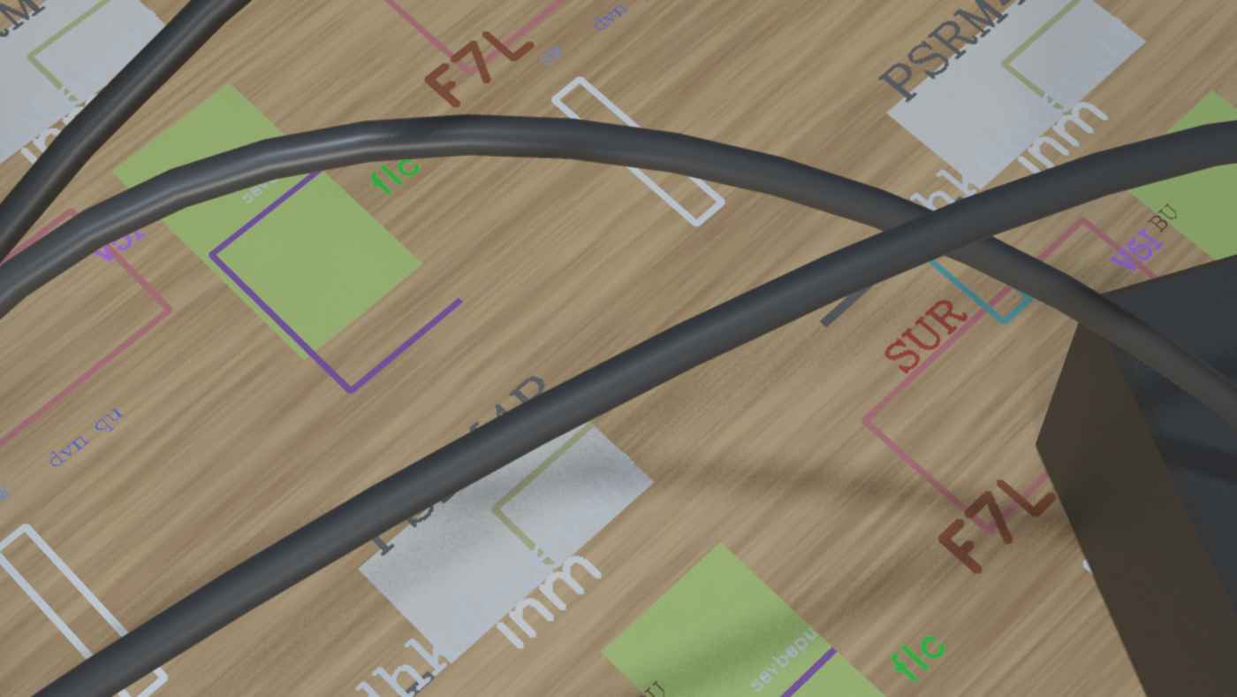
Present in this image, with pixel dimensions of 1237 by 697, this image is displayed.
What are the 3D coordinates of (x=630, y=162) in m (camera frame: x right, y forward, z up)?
(0.002, 0.355, 0.029)

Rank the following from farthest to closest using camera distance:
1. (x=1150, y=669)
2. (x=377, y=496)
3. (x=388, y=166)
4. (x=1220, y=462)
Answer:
(x=388, y=166) > (x=1150, y=669) > (x=1220, y=462) > (x=377, y=496)

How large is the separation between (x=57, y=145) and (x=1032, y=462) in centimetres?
31.2

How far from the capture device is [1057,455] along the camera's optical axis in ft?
1.743

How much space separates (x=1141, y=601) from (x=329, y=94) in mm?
243

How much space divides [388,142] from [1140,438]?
0.197 m

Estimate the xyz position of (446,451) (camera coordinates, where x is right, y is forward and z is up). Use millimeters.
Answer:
(-24, 319, -14)

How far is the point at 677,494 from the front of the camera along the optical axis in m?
0.543

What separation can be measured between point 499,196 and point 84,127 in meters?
0.296

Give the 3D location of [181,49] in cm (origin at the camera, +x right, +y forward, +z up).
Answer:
(-5.4, 28.3, 3.7)

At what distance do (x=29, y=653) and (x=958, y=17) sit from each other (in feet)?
0.933

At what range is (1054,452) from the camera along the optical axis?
53.3 centimetres

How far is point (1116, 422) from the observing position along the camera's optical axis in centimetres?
48.5

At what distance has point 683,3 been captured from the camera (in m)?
0.608

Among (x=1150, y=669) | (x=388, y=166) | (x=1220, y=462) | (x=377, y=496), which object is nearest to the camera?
(x=377, y=496)

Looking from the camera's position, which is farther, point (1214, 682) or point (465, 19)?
point (465, 19)

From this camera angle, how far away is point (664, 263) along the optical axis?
571 millimetres

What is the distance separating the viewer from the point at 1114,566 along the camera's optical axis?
513mm

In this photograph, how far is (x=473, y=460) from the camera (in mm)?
317

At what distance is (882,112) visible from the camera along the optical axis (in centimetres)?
59.1

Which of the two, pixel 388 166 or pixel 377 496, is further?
pixel 388 166

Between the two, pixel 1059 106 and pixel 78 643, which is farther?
pixel 1059 106

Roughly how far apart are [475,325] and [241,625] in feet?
0.307
